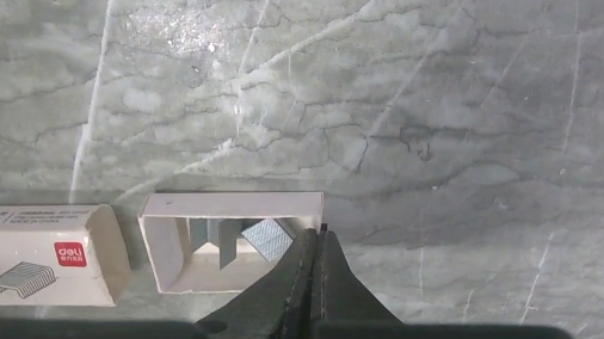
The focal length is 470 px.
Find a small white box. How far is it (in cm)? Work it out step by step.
Pixel: (37, 256)
Edges: (37, 205), (37, 304)
Apparent size = 304 - 205 = 99 px
True size ≈ 3.2 cm
Distance = focal length × true size / apparent size = 470 × 3.2 / 99 = 15.2 cm
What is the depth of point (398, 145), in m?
0.14
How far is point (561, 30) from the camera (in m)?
0.12
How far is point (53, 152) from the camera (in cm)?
13.7
